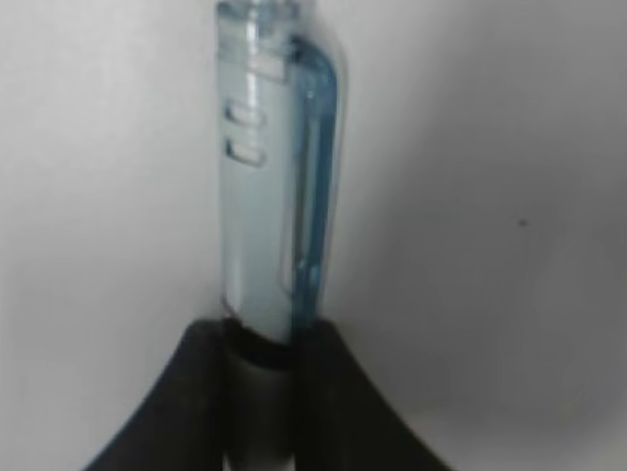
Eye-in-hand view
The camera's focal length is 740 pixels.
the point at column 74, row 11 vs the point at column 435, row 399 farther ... point at column 435, row 399
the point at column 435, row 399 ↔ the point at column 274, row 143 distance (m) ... 0.051
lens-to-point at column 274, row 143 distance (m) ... 0.096
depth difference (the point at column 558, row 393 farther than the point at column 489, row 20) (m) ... 0.026
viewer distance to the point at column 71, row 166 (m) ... 0.101
